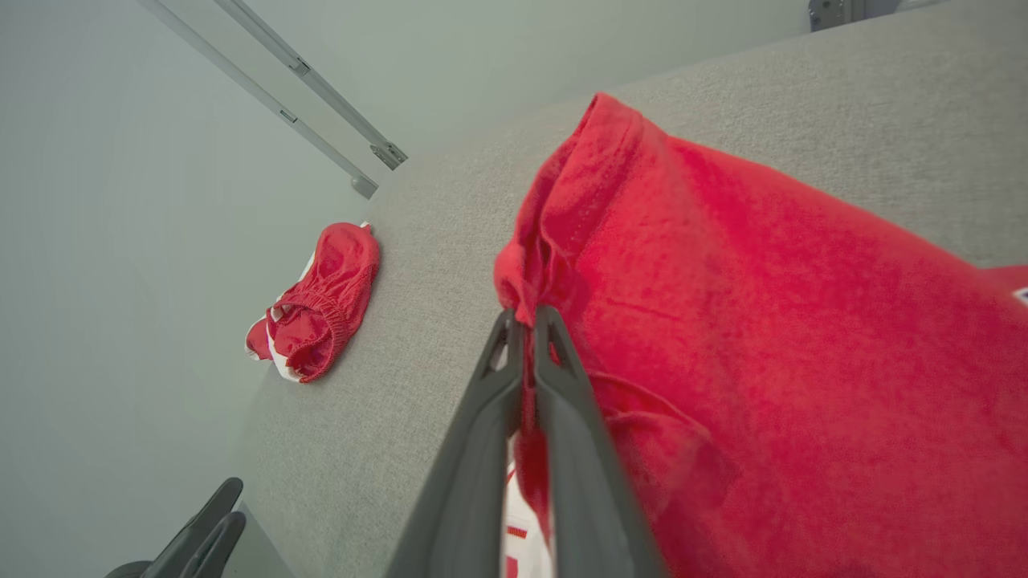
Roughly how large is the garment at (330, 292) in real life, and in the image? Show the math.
Physical size ≈ 17.4 cm
Edge pixels: (276, 366), (373, 236)
Size in pixels = sqrt((373 - 276)^2 + (366 - 236)^2) = 162 px
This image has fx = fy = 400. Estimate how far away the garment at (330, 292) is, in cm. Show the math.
Distance = focal length * physical size / size in pixels = 400 * 17.4 / 162 = 43.0 cm
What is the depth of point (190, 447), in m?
0.800
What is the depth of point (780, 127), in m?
0.257
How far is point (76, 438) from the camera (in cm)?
65.4
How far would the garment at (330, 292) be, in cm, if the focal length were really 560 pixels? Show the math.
Distance = focal length * physical size / size in pixels = 560 * 17.4 / 162 = 60.1 cm
